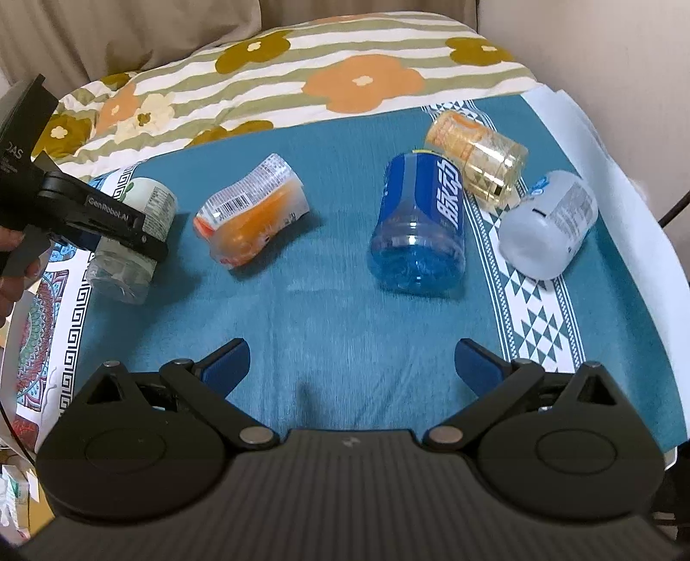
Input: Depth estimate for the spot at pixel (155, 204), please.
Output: It's 0.254 meters away.
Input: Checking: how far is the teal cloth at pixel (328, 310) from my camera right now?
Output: Maybe 0.238 meters.
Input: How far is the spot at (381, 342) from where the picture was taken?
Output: Approximately 0.222 meters.
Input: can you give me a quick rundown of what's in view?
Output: several plastic bottles and containers are lying on a teal cloth, including a blue one, an orange one and some clear or whitish ones. a striped, flowery fabric is behind them, and a hand on the left holds a black gripper around one of the containers. another black gripper fills the bottom of the view.
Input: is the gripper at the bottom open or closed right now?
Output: it's open, with its two fingers spread well apart.
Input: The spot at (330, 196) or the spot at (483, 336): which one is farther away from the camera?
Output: The spot at (330, 196), I'd say.
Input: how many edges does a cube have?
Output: a cube has 12 edges.
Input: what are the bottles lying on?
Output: they're lying on a teal cloth with patterned white bands.
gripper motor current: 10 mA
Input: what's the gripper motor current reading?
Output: the gripper motor current is 10 mA.
